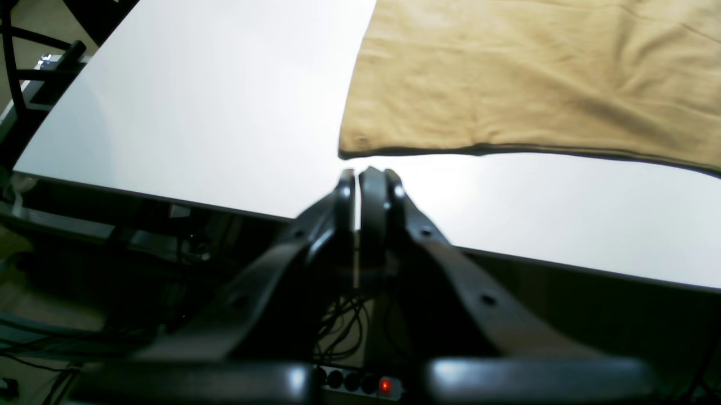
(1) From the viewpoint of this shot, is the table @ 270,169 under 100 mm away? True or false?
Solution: False
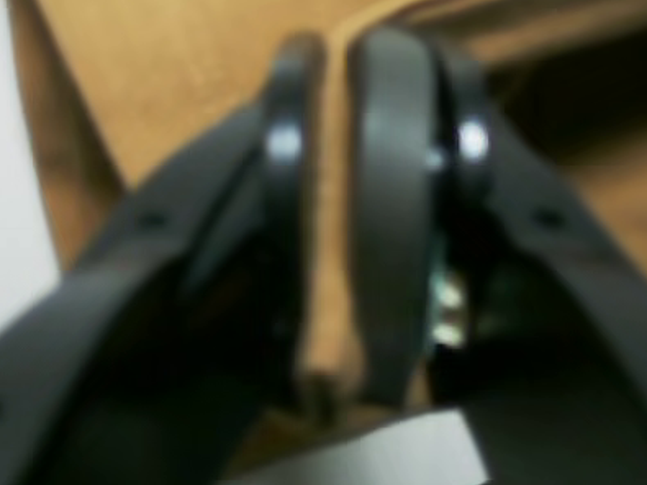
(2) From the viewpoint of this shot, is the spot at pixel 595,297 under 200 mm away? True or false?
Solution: True
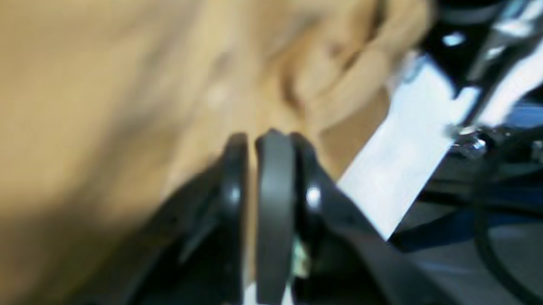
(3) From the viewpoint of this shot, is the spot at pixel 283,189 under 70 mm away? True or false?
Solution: False
